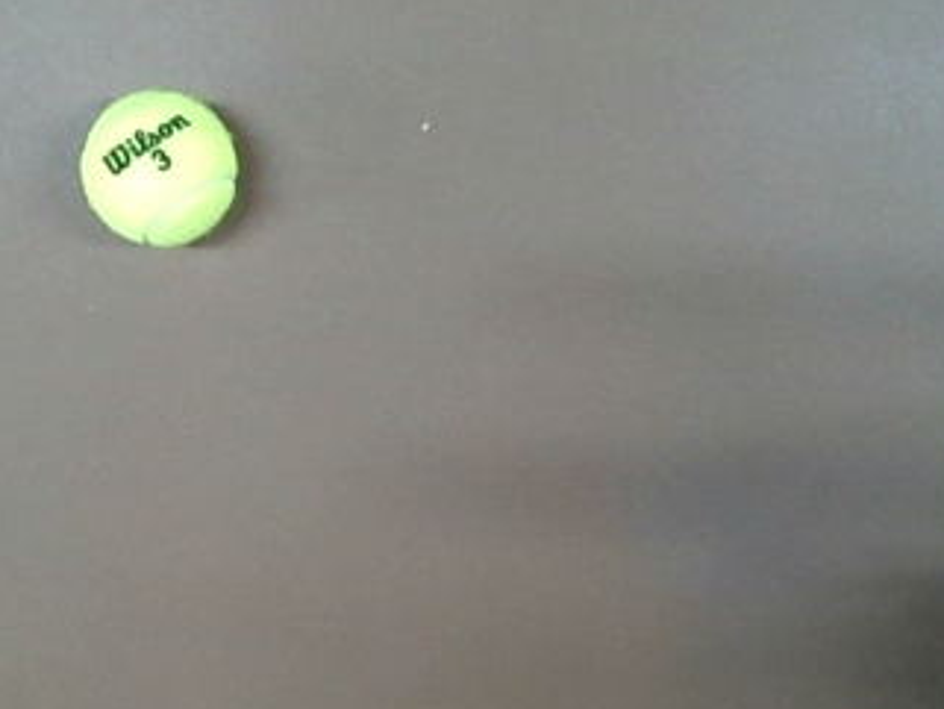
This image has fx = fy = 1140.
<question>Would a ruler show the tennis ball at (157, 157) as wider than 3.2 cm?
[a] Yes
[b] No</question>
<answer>a</answer>
